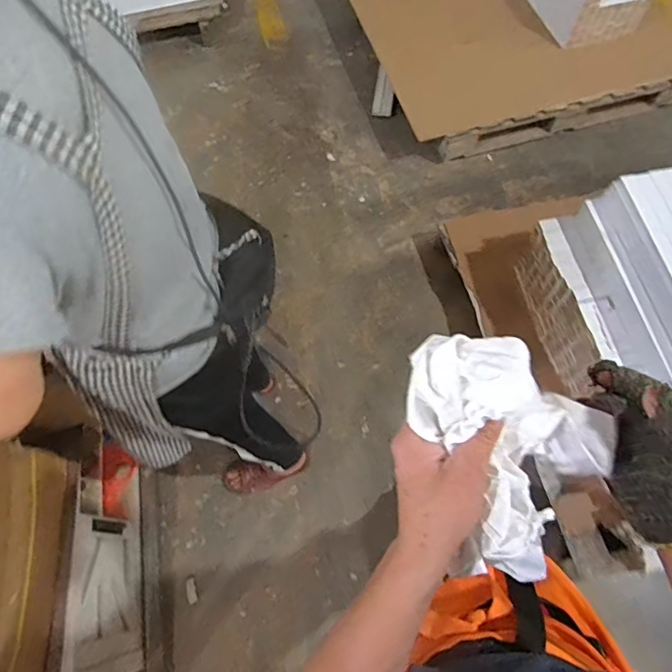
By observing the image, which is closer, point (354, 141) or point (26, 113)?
point (26, 113)

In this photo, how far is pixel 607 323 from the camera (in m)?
1.290

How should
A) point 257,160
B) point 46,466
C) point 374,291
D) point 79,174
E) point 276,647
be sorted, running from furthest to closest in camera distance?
point 257,160, point 374,291, point 276,647, point 46,466, point 79,174

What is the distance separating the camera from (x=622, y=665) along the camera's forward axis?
0.557 meters

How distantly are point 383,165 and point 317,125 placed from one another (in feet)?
1.109

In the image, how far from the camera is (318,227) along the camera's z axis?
185.1 cm

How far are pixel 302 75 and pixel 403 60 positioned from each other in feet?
1.631

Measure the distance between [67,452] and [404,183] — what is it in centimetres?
147.1

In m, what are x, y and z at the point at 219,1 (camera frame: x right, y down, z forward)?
(-0.525, -1.511, 2.237)

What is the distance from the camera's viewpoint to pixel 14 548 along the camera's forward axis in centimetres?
85.7

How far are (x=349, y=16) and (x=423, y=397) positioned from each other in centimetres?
244.5

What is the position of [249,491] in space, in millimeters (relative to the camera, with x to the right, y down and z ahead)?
(-243, 434, 1414)

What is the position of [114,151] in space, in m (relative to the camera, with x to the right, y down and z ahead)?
(-0.200, -0.167, 0.448)

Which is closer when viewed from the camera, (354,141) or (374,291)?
(374,291)

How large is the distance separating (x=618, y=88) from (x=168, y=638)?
8.716ft

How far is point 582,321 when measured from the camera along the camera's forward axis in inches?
51.78

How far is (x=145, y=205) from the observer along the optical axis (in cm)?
50.6

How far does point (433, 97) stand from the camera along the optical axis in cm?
241.7

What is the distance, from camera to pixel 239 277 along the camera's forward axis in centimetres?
73.1

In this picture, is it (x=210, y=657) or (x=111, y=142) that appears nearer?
(x=111, y=142)

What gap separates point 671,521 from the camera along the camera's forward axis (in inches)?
16.08

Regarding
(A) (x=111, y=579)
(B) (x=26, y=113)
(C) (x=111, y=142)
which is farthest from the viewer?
(A) (x=111, y=579)

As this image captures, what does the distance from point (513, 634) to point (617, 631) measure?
1.045 m
